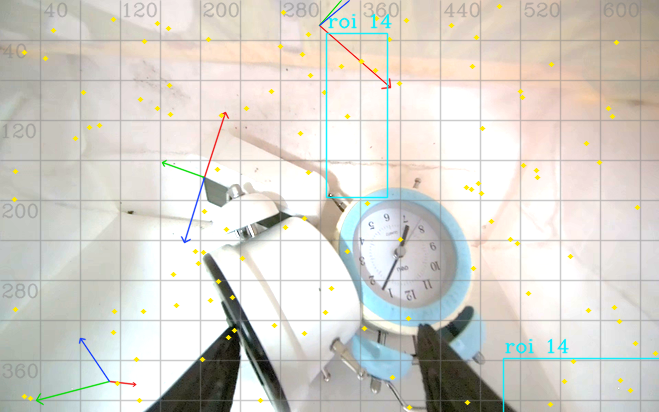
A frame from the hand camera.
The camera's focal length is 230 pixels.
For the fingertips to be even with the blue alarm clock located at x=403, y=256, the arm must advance 4.7 cm.
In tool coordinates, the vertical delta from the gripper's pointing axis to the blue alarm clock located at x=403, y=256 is 0.2 cm up.
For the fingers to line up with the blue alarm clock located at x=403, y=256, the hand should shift 4.4 cm to the right.
